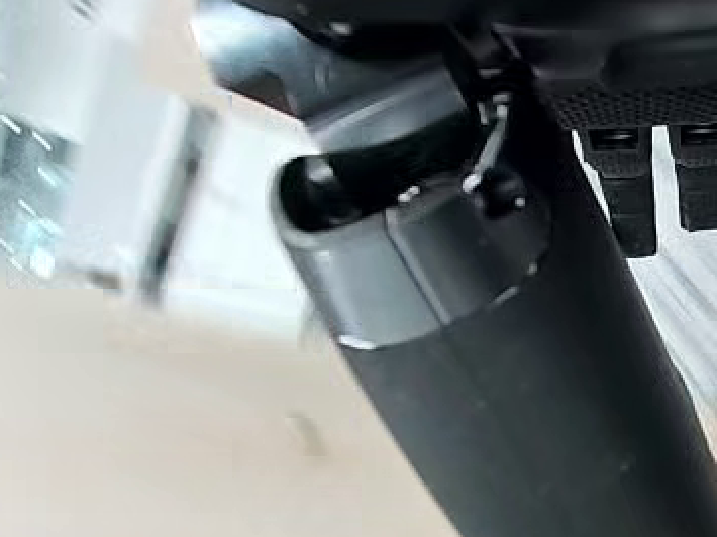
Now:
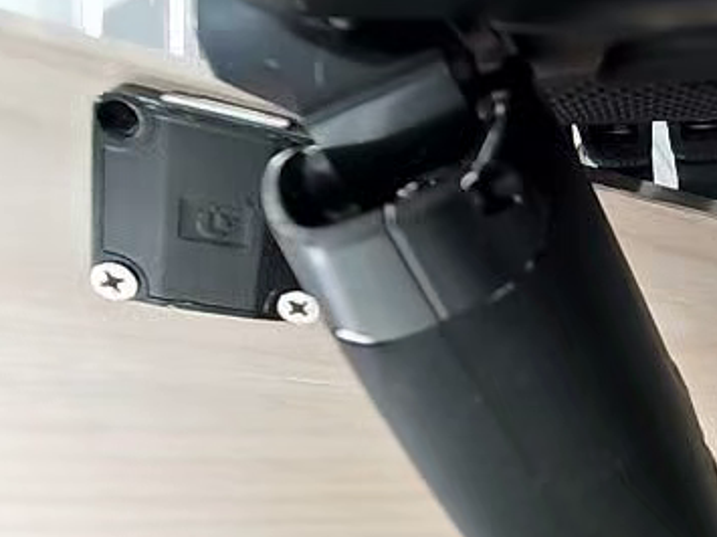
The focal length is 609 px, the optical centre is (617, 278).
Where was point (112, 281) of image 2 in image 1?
out of view
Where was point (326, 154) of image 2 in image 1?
on the gripper
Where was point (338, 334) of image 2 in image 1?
on the gripper
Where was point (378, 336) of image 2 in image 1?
on the gripper
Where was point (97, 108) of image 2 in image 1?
out of view
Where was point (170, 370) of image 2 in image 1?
out of view
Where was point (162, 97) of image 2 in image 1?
out of view
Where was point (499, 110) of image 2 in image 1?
on the gripper
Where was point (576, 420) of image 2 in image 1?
on the gripper
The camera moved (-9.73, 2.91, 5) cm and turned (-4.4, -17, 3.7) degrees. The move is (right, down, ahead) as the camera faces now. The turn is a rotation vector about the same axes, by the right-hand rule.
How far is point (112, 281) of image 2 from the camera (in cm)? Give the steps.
In image 1: out of view, so can't triangulate
Depth by eye ≈ 10.9 cm
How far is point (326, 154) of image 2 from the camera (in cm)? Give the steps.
In image 1: it moves with the camera, so can't triangulate
Depth by eye ≈ 5.9 cm
